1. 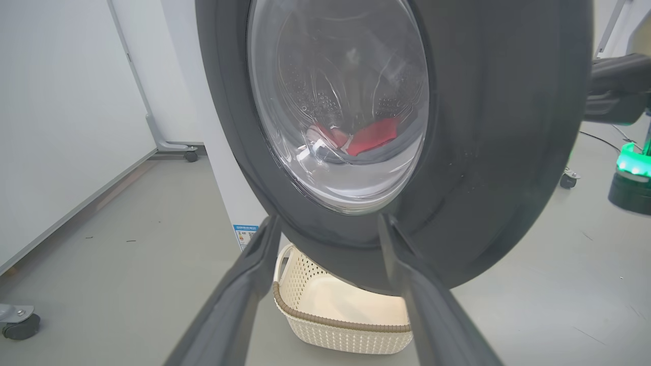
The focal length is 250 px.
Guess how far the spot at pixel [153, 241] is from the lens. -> Roughly 0.791 metres.
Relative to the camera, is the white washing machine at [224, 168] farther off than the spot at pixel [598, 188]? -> No.
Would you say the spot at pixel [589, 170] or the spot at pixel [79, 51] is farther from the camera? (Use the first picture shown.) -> The spot at pixel [589, 170].
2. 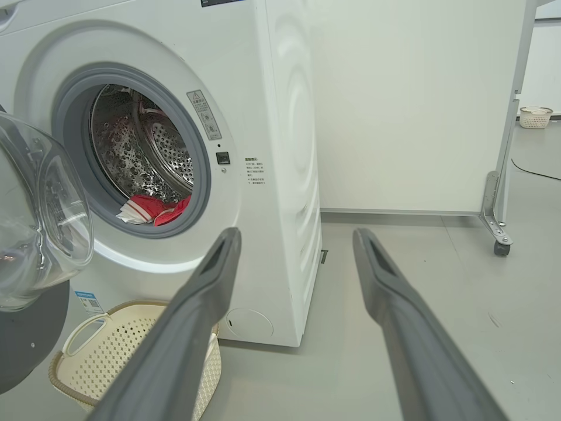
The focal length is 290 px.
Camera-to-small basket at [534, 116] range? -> Roughly 2.238 metres.
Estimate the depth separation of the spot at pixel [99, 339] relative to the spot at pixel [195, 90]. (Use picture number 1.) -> Roughly 0.090 metres.
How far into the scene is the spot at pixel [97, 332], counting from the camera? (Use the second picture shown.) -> Roughly 0.622 metres.
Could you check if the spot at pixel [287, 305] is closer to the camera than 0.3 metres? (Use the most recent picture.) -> No.
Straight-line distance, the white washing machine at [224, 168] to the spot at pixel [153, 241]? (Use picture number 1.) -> Roughly 0.477 metres.
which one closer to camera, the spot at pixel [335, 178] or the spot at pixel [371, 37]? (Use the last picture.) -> The spot at pixel [371, 37].
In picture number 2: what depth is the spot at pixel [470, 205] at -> Roughly 1.055 metres.
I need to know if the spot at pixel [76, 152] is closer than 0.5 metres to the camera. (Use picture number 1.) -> No.
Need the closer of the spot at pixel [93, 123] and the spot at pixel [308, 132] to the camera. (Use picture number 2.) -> The spot at pixel [93, 123].
